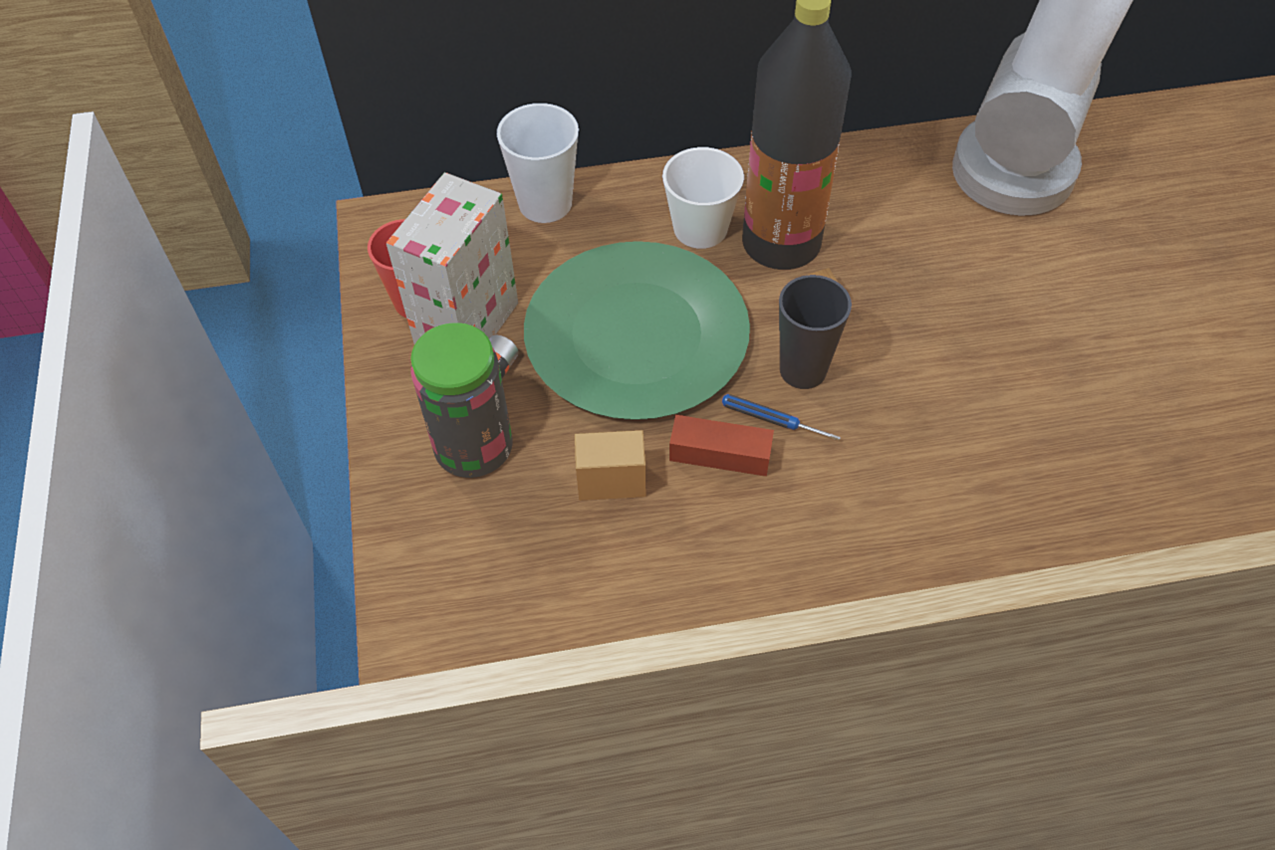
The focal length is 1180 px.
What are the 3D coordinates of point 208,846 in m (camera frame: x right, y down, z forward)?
(-0.441, 0.434, 1.209)

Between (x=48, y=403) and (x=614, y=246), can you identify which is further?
(x=614, y=246)

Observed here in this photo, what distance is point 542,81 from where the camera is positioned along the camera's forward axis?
1595 mm

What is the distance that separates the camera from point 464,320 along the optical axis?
114.9cm

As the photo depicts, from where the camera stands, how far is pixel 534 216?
4.303 ft

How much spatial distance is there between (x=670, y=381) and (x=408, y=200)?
1.293 feet

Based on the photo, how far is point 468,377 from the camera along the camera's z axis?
101.2 centimetres

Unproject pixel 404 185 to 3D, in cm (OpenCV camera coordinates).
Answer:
(-33.8, -34.8, 170.7)

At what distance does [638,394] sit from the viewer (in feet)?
3.853

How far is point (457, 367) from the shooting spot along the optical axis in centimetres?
101.9

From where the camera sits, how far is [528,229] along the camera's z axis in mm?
1314

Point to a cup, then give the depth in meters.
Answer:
(806, 343), 1.114 meters

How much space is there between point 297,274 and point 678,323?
1.304 m

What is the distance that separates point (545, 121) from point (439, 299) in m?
0.282

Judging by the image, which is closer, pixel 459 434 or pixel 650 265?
pixel 459 434

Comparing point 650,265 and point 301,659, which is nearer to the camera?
point 650,265

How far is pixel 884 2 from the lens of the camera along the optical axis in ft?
5.207

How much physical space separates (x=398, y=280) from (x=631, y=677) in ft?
2.019
